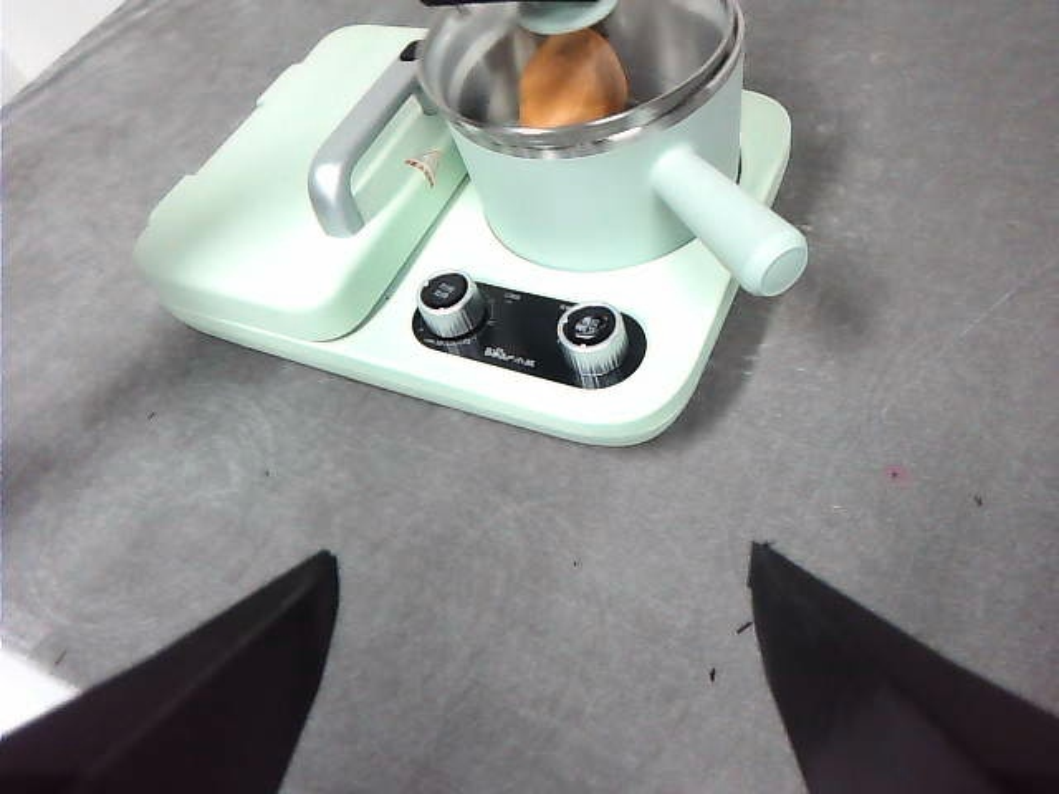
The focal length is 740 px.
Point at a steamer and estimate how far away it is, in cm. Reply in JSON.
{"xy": [596, 189], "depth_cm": 35.8}
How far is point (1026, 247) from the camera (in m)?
0.423
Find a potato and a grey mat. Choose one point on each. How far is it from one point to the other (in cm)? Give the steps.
Potato: pixel (571, 75), depth ≈ 37.2 cm
Grey mat: pixel (927, 498), depth ≈ 35.5 cm
Difference across the image ≈ 26.8 cm
Depth difference = 37.2 - 35.5 = 1.7 cm
Straight-line distance = √(difference across the image² + depth difference²) = √(26.8² + 1.7²) = 26.9 cm
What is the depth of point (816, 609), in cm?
9.7
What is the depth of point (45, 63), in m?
0.862
